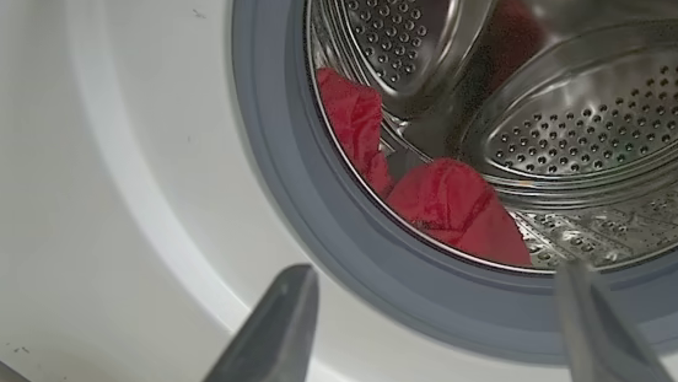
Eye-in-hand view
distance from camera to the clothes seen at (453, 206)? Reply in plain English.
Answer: From where the picture was taken, the clothes seen at (453, 206) are about 54.2 cm away.
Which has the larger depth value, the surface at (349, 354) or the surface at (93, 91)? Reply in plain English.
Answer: Of the surface at (349, 354) and the surface at (93, 91), the more distant from the viewpoint is the surface at (349, 354).
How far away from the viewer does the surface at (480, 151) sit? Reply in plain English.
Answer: The camera is separated from the surface at (480, 151) by 74.6 cm.
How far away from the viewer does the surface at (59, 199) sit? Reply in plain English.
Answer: As far as I can tell, the surface at (59, 199) is 40.9 cm from the camera.
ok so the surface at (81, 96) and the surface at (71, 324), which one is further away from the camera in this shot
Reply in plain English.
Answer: When the surface at (81, 96) and the surface at (71, 324) are compared by camera distance, the farther is the surface at (71, 324).
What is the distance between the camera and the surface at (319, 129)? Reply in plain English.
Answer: The distance between the lens and the surface at (319, 129) is 42.4 cm.
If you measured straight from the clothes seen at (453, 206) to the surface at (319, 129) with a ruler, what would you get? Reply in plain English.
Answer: Going straight from the clothes seen at (453, 206) to the surface at (319, 129) covers 17.4 cm.
